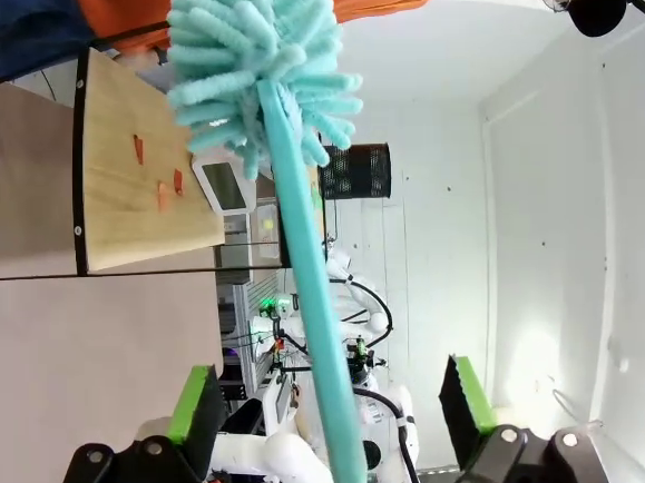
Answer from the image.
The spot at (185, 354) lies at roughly 0.85 m from the camera.
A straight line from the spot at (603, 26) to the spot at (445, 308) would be 3.48 m long.
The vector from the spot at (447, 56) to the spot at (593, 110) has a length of 1.13 m.
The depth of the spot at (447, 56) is 2.54 m.
